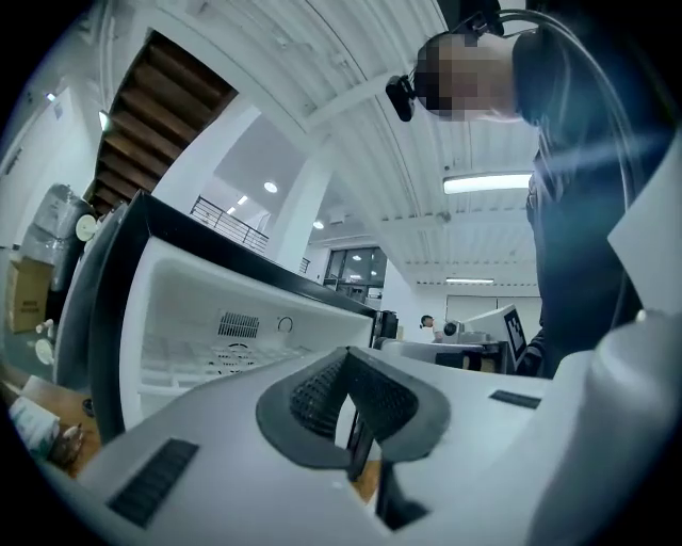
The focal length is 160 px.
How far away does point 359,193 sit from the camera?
6.689 feet

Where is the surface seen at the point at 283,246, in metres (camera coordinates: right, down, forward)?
(-0.430, -0.176, 1.126)

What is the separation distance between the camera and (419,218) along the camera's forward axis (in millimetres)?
2445

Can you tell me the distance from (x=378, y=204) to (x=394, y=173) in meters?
0.648

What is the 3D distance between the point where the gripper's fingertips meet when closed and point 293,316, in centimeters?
36.0

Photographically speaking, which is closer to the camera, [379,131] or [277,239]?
[277,239]

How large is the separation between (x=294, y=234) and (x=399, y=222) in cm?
204.4

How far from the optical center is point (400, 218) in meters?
2.639

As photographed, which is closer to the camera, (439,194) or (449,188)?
(449,188)

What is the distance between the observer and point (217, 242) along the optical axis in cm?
10.5

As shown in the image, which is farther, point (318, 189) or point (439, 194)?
point (439, 194)

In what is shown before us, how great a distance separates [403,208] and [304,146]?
5.581ft

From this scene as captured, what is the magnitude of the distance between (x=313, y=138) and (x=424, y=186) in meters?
1.483

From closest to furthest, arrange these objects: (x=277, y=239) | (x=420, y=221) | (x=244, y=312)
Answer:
(x=244, y=312)
(x=277, y=239)
(x=420, y=221)

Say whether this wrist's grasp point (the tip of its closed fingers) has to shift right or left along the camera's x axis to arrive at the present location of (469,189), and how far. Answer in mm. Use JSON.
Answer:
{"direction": "right", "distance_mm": 1282}

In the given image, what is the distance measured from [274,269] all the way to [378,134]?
6.343 ft

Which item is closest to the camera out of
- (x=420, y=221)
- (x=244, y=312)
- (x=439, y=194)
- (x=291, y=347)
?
(x=244, y=312)

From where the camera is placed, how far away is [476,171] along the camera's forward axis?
4.504 ft

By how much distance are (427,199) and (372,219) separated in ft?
2.865

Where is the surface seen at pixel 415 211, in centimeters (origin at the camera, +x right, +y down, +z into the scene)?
(115.3, -95.4, 237.8)

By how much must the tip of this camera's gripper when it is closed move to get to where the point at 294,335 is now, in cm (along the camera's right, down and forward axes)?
(-14.7, 13.1, 32.4)

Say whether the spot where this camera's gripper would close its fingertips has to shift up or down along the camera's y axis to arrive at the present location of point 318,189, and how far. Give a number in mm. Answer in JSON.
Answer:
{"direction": "up", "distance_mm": 815}

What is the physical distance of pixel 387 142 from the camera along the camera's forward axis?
4.712 feet

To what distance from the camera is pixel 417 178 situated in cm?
178.7

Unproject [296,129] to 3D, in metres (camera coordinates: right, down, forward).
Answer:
(-0.445, -1.363, 1.225)

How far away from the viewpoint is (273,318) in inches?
15.17

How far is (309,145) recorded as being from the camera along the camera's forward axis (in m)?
1.391
